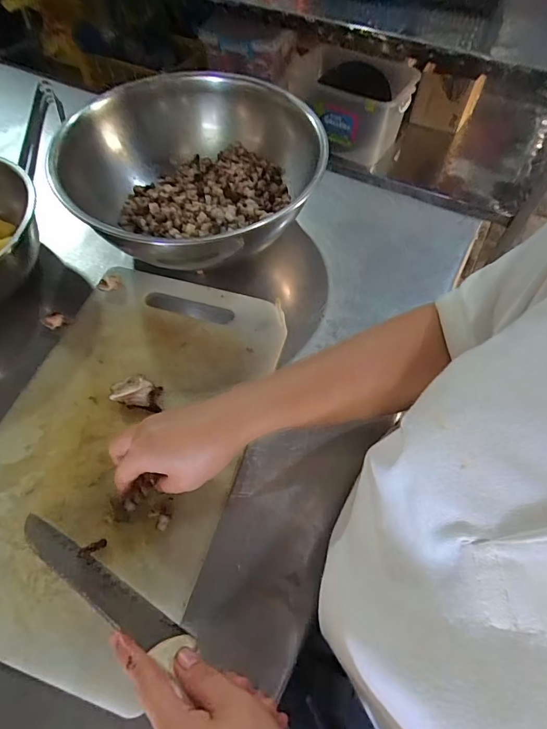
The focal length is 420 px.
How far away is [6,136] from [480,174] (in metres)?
1.777

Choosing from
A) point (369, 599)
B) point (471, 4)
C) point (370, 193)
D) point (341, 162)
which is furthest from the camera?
point (341, 162)

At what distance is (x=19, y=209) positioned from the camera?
55.2cm

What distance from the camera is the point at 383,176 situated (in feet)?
4.680

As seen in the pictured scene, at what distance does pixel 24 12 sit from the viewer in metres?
1.441

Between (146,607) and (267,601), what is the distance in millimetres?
97

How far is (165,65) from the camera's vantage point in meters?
1.407

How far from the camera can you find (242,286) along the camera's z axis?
52.6 cm

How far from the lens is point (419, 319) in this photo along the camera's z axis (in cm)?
35.8

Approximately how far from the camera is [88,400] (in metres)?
0.433

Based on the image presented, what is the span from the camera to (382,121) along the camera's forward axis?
127.5cm

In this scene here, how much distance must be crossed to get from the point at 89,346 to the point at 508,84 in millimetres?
1722

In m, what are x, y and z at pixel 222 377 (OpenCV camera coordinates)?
(-0.054, 0.014, 0.442)

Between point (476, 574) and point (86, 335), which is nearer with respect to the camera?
point (476, 574)

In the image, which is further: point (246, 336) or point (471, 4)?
point (471, 4)

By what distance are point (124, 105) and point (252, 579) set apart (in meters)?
0.551

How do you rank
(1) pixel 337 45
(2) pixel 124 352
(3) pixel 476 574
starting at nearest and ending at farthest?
(3) pixel 476 574 < (2) pixel 124 352 < (1) pixel 337 45

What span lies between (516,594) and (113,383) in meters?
0.394

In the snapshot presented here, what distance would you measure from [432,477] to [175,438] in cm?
19.9

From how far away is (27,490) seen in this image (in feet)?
1.256

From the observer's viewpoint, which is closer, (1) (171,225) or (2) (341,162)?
(1) (171,225)

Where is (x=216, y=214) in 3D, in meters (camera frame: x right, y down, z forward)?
(-0.072, -0.189, 0.522)

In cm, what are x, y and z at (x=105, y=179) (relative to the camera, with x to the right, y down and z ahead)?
(-20.5, -22.5, 50.8)
